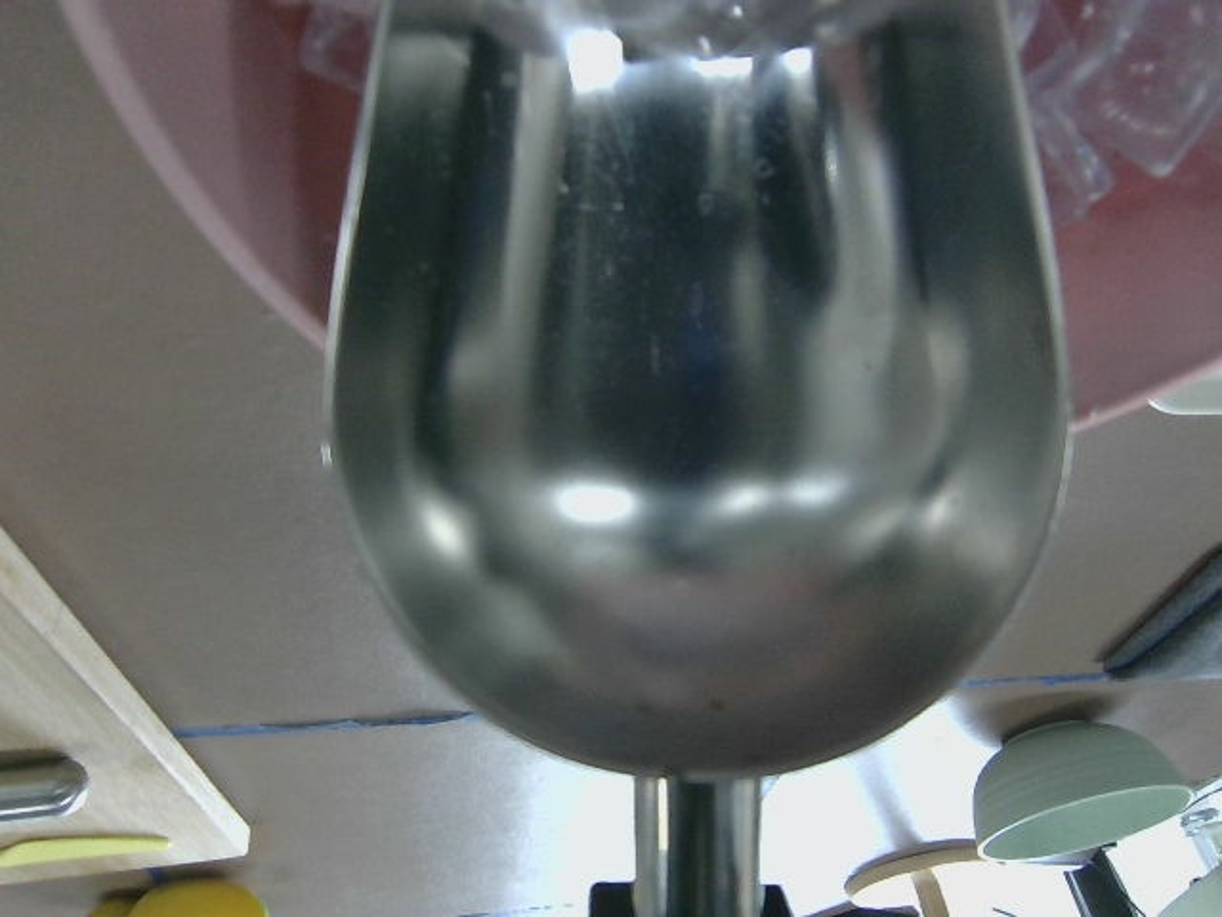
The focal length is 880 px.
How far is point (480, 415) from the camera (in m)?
0.13
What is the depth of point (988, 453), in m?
0.13
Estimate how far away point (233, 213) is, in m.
0.11
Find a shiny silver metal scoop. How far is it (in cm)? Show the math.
Position in the image: (701, 405)
Opposite edges: (331, 389), (1064, 389)
Span in the image = 1064 − 331 = 733 px
True span ≈ 10.7 cm
Depth = focal length × true span / span in the image = 880 × 10.7 / 733 = 12.8 cm
